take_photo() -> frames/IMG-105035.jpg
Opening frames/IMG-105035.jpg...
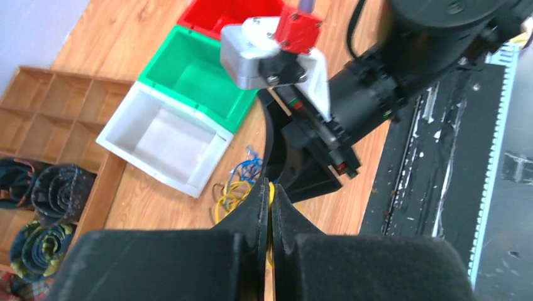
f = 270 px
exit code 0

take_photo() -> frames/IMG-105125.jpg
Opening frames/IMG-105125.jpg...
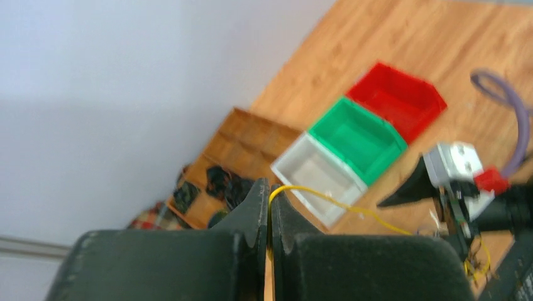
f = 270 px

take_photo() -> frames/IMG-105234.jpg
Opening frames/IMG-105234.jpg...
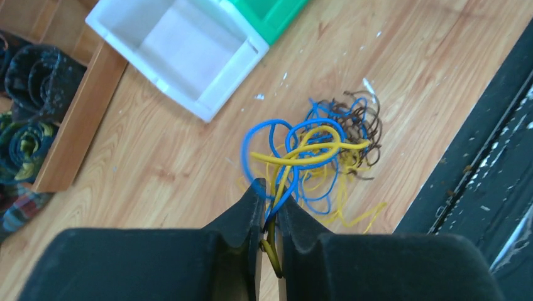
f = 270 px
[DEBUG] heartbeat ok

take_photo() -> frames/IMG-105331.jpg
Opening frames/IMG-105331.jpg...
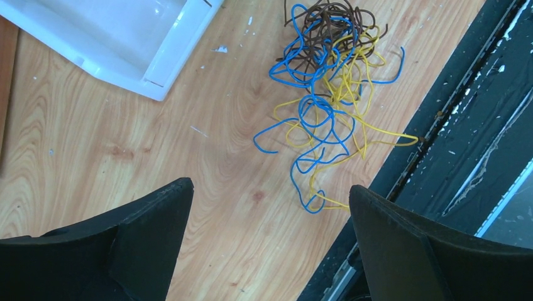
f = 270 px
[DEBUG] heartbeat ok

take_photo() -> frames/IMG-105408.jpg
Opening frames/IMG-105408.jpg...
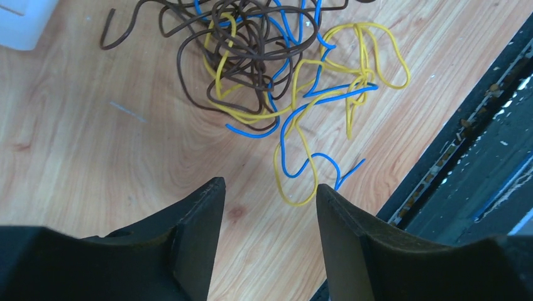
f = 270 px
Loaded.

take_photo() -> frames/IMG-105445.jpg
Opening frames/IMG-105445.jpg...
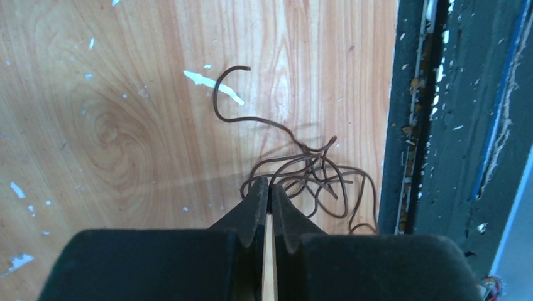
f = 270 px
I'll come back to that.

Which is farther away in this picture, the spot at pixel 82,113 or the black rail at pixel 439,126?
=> black rail at pixel 439,126
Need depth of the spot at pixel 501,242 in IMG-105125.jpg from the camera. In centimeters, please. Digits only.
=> 46.0
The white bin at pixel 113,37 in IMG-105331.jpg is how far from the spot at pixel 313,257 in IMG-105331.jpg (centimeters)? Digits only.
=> 34.7
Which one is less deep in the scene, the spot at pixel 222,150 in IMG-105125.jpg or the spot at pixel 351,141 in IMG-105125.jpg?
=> spot at pixel 351,141 in IMG-105125.jpg
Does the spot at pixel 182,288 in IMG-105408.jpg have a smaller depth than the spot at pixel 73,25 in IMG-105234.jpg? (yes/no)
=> Yes.
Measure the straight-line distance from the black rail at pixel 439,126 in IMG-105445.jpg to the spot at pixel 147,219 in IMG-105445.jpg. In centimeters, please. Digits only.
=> 21.2
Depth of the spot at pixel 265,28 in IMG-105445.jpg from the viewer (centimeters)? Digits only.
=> 13.7
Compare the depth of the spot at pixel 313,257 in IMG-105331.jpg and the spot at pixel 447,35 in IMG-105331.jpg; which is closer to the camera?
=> spot at pixel 447,35 in IMG-105331.jpg
